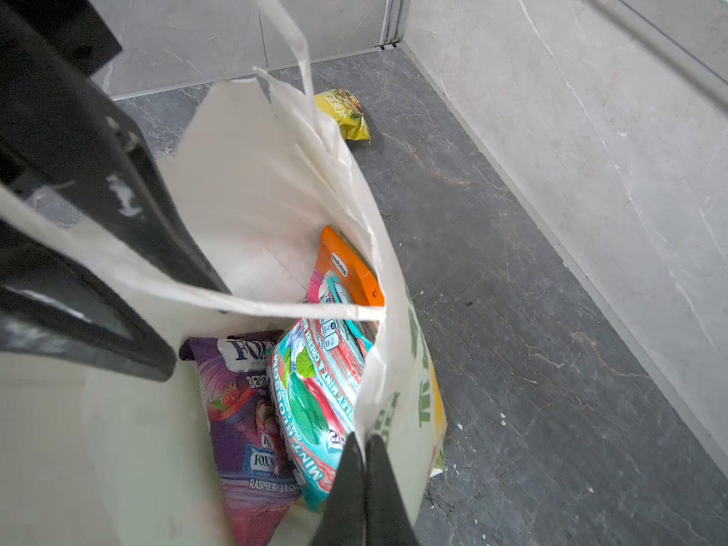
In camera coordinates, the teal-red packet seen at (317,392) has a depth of 201 millimeters.
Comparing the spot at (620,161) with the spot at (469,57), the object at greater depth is the spot at (469,57).
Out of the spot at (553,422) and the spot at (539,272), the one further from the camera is the spot at (539,272).
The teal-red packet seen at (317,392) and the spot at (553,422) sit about 298 millimeters from each other.
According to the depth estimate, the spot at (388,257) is 117 millimeters from the camera.
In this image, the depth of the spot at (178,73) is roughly 569 millimeters.
